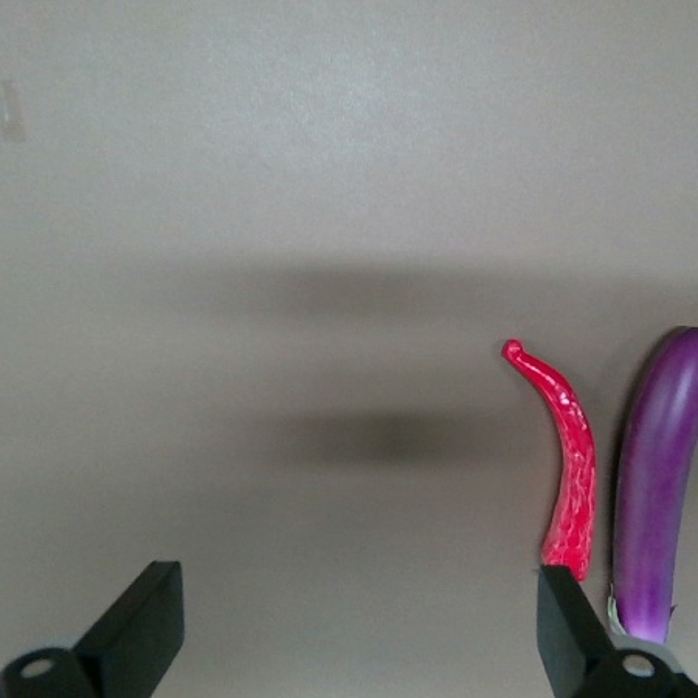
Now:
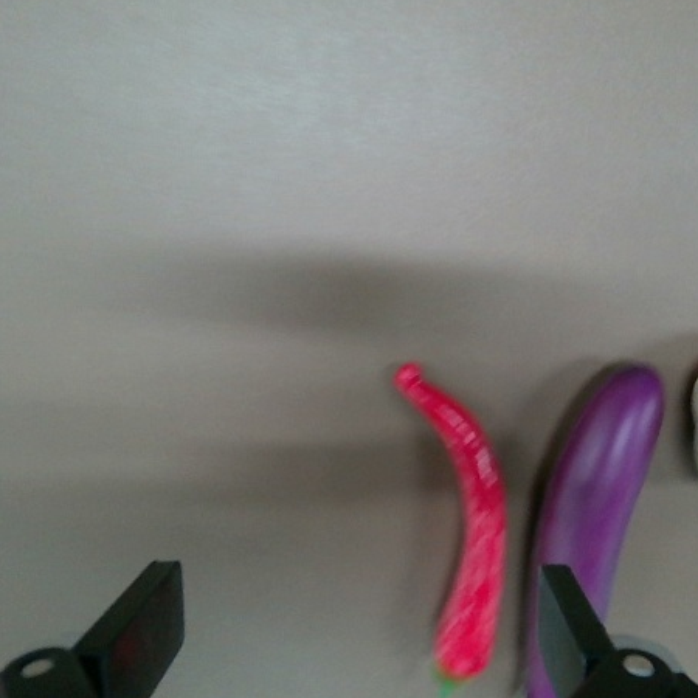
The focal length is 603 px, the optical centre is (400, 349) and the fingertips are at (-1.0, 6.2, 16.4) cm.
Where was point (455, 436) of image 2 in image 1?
[552, 394]
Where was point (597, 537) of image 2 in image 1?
[670, 464]
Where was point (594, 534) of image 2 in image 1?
[667, 462]
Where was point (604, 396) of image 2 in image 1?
[667, 355]
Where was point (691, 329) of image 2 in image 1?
out of view
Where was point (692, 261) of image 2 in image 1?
out of view
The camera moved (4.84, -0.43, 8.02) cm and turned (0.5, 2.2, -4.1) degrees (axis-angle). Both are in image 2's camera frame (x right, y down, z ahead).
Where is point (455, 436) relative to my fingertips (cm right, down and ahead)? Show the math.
Match in image 1: (552, 394)
Lens distortion: small
Without the rotation = (552, 394) rotated by (-0.5, -2.2, 4.1) degrees = (524, 409)
Shift in x = 524 - 455 = 69 px
Pixels from centre = 524 - 400 = 124 px
Depth = (focal length × move right - pixels from centre × move ahead) / shift = (603 × 4.84 - 124 × 8.02) / 69 = (2918.52 - 994.48) / 69 = 1924.04 / 69 = 27.9 cm
Right of the camera = (x - centre x) × depth / focal length = (455 - 400) × 27.9 / 603 = 2.5 cm
Down from the camera = (y - centre y) × depth / focal length = (436 - 349) × 27.9 / 603 = 4.0 cm
Offset = (right, down, depth) - fingertips = (2.5, 4.0, 27.9) - (-1.0, 6.2, 16.4) = (3.5, -2.2, 11.5) cm
Between the fingers? no
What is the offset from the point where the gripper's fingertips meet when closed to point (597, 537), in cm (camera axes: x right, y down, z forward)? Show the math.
Match in image 1: (670, 464)
Lens distortion: small
Without the rotation = (670, 464) rotated by (-0.5, -2.2, 4.1) degrees = (634, 486)
Shift in y = 486 - 537 = -51 px
Pixels from centre = 486 - 349 = 137 px
Depth = (focal length × move down - pixels from centre × move ahead) / shift = (603 × (-0.43) - 137 × 8.02) / (-51) = (-259.29 - 1098.74) / (-51) = -1358.03 / (-51) = 26.6 cm
Right of the camera = (x - centre x) × depth / focal length = (597 - 400) × 26.6 / 603 = 8.7 cm
Down from the camera = (y - centre y) × depth / focal length = (537 - 349) × 26.6 / 603 = 8.3 cm
Offset = (right, down, depth) - fingertips = (8.7, 8.3, 26.6) - (-1.0, 6.2, 16.4) = (9.7, 2.1, 10.2) cm
Between the fingers? no
